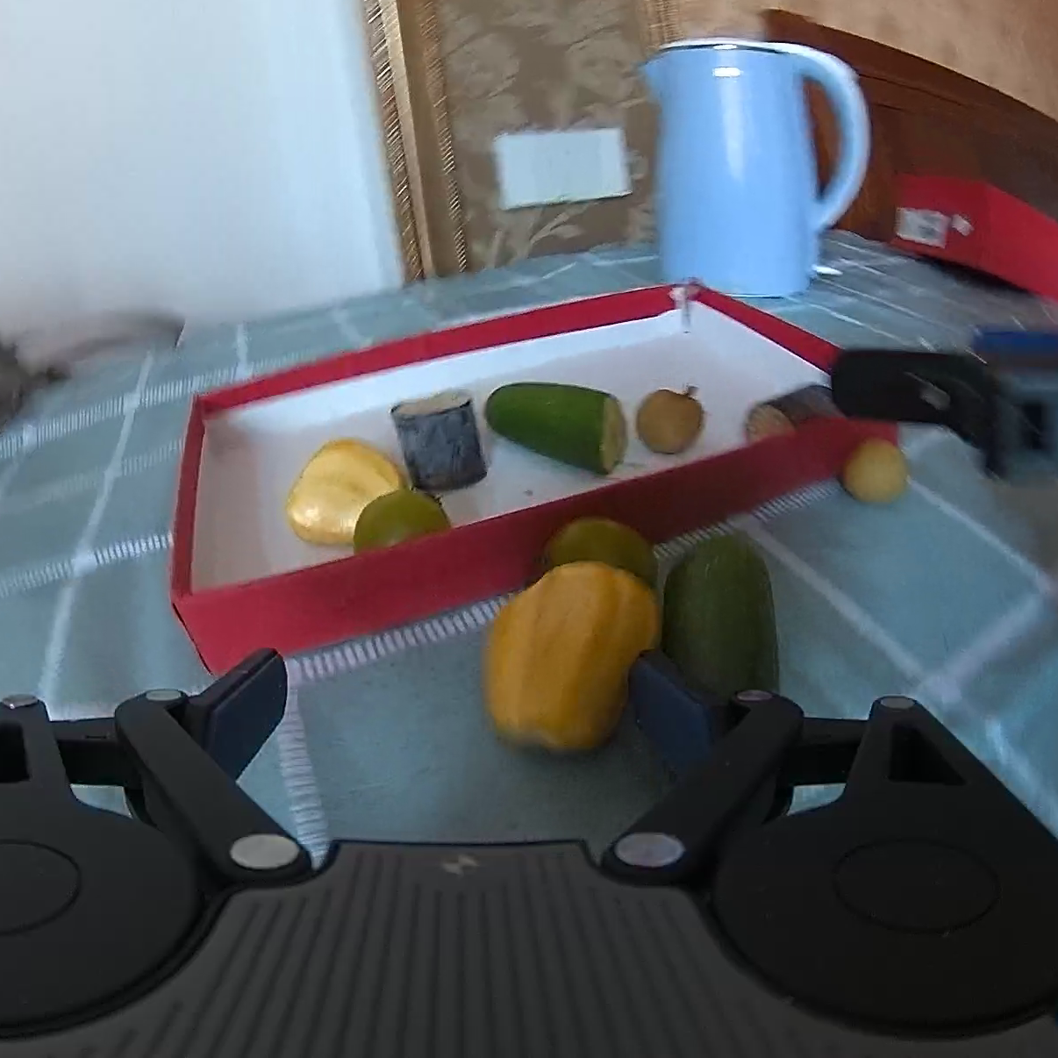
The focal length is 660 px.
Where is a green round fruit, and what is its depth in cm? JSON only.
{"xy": [404, 513], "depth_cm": 21.6}
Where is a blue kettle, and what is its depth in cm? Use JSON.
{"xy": [740, 212], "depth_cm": 49.1}
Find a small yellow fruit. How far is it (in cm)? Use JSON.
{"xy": [877, 469], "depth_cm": 23.2}
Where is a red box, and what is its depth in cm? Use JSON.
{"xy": [975, 224], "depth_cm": 49.7}
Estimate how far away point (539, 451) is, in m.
0.292
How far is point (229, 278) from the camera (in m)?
0.741
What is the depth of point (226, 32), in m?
0.598
